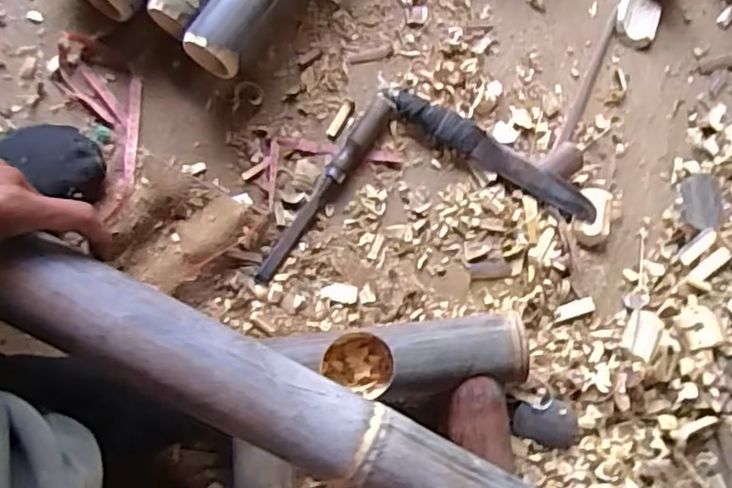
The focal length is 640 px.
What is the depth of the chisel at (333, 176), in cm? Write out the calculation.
Edges: (390, 97), (260, 283)
Actual span ~ 25.1 cm
Span in pixels = sqrt((390 - 260)**2 + (283 - 97)**2) = 227 px
Distance from the camera = focal length * actual span / span in pixels = 640 * 25.1 / 227 = 70.8 cm
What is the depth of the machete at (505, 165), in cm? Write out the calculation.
Edges: (391, 98), (595, 213)
Actual span ~ 26.6 cm
Span in pixels = sqrt((595 - 391)**2 + (213 - 98)**2) = 234 px
Distance from the camera = focal length * actual span / span in pixels = 640 * 26.6 / 234 = 72.8 cm
